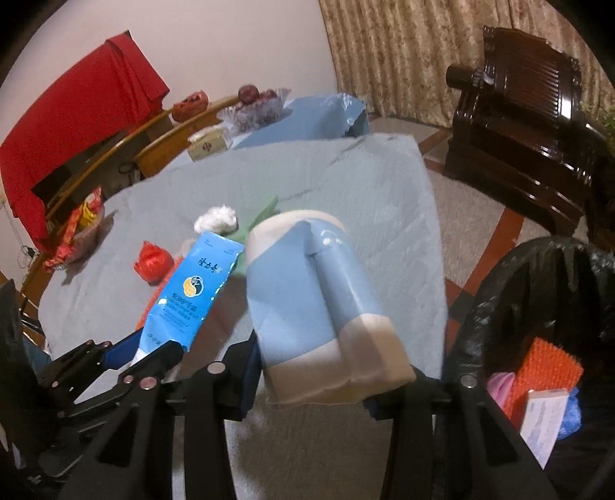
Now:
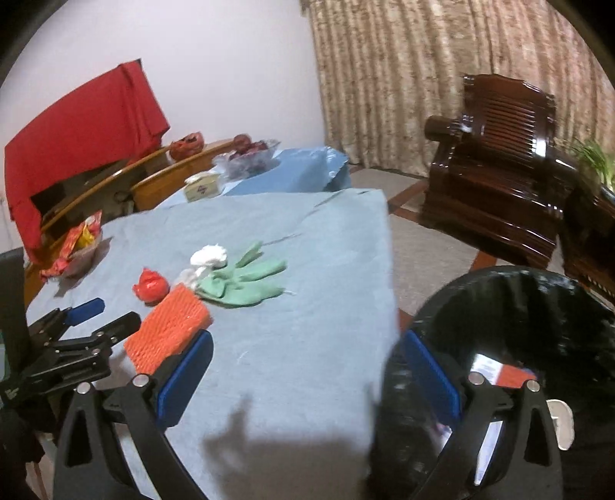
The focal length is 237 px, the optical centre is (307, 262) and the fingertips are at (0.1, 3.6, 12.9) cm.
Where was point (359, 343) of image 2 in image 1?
[413, 325]
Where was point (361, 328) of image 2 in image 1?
[412, 305]
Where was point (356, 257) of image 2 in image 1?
[397, 213]
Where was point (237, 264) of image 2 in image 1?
[250, 226]
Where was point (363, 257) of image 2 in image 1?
[405, 213]
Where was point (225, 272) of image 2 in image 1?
[235, 237]
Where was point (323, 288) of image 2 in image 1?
[359, 251]
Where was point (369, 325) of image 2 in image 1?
[422, 303]
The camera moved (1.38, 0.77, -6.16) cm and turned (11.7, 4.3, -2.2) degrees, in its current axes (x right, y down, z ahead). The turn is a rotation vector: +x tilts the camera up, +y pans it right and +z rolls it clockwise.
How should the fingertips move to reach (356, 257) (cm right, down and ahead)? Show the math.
Match in image 1: (397, 213)
Lens distortion: too large to triangulate
Depth by eye ≈ 31.8 cm
Right of the camera = (x - centre x) × depth / focal length = (356 - 307) × 31.8 / 237 = 6.6 cm
Down from the camera = (y - centre y) × depth / focal length = (257 - 262) × 31.8 / 237 = -0.7 cm
From the fingertips = (right, down, depth) - fingertips = (6.6, -0.7, 31.8) - (0.1, 3.6, 12.9) = (6.5, -4.3, 18.9) cm
Between the fingers? no
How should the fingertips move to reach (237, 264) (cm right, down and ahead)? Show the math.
Match in image 1: (250, 226)
Lens distortion: small
Corrected for the turn = (250, 226) rotated by (-11.7, -4.3, 2.2) degrees = (232, 272)
Shift in y = 272 - 264 = 8 px, too small to triangulate
Depth by eye ≈ 33.6 cm
Right of the camera ≈ -10.3 cm
Down from the camera ≈ 0.3 cm
From the fingertips = (right, down, depth) - fingertips = (-10.3, 0.3, 33.6) - (0.1, 3.6, 12.9) = (-10.4, -3.3, 20.7) cm
Between the fingers? no
